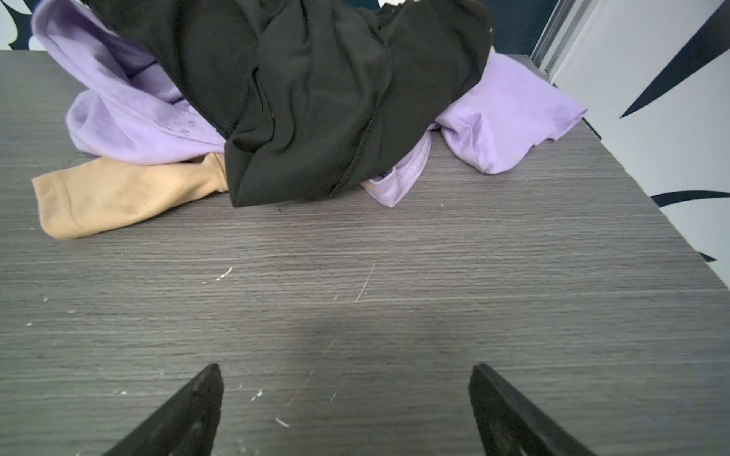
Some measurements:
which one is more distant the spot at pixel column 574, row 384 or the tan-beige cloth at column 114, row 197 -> The tan-beige cloth at column 114, row 197 is further away.
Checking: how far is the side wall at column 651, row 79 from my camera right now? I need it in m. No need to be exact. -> Looks like 0.27 meters.
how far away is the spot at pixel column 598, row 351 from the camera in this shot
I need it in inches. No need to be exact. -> The depth is 6 inches.
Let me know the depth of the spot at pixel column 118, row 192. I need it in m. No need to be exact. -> Around 0.19 meters.
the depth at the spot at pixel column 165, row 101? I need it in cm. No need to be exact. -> 21 centimeters or so.
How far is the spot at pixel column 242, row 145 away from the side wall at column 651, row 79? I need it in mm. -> Just about 409 millimeters.
